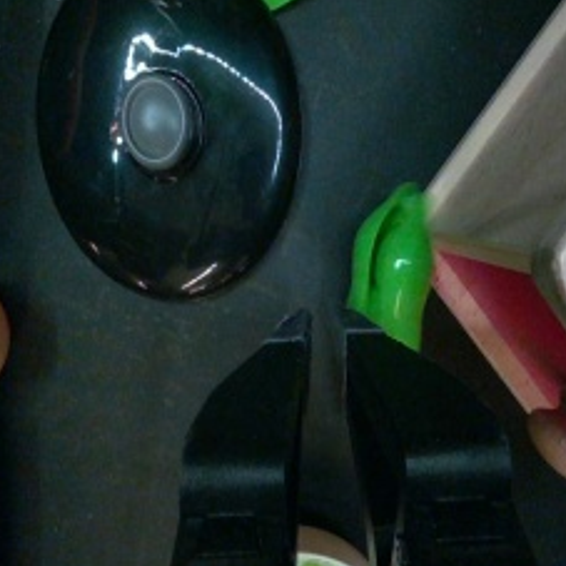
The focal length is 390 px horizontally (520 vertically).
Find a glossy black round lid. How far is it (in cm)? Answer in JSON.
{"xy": [168, 128], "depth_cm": 15.0}
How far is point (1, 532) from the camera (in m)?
0.20
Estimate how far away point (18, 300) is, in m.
0.18
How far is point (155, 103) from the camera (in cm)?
14.9
